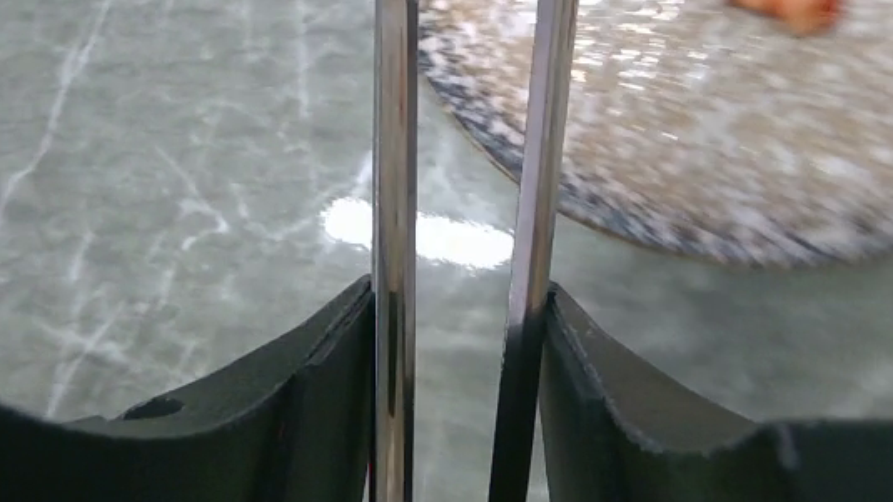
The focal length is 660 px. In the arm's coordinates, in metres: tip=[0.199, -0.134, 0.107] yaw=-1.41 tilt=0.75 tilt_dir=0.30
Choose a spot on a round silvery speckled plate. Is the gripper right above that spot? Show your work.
Round silvery speckled plate: at (731, 139)
Spot straight below the gripper: (508, 226)
Gap right in the image ~ 0.076 m
Gap up in the image ~ 0.034 m
Image right, in the arm's axes = (cos(yaw), sin(yaw)) = (cos(-1.41), sin(-1.41)) = (0.160, -0.987)
Image up, in the arm's axes = (-sin(yaw), cos(yaw)) = (0.987, 0.160)
Move = gap right * image right + gap up * image up = 0.076 * (0.160, -0.987) + 0.034 * (0.987, 0.160) = (0.046, -0.070) m
New position = tip + move = (0.199, -0.134) + (0.046, -0.070) = (0.245, -0.204) m
Length of the move = sqrt(0.046**2 + (-0.070)**2) = 0.084 m
Lined up (within 0.02 m)? 0.084 >= 0.02, so no
